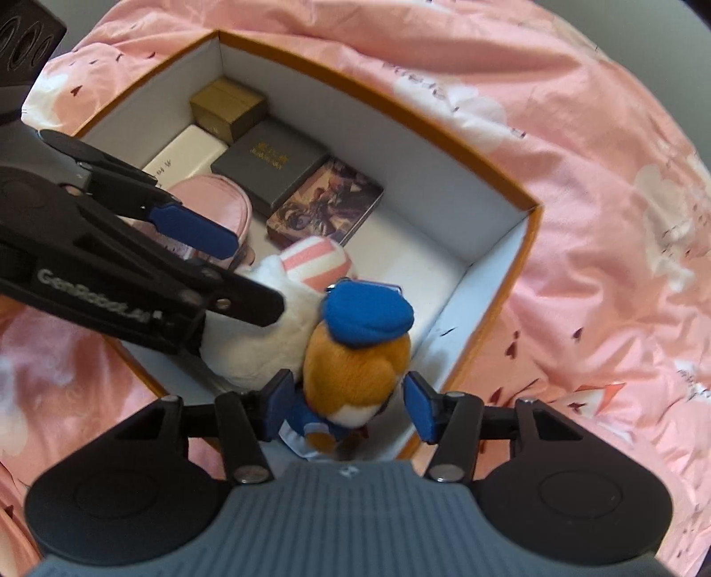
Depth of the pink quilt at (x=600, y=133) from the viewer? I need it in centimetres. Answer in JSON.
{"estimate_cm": 26.4}

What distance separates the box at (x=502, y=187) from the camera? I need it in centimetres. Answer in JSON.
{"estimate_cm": 19.1}

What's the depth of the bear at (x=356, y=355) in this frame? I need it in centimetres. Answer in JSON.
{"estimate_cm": 15.8}

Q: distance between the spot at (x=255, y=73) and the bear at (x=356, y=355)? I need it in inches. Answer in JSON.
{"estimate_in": 9.7}

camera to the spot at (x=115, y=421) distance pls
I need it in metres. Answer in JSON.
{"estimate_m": 0.212}

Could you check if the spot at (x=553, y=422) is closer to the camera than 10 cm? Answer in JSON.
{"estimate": true}

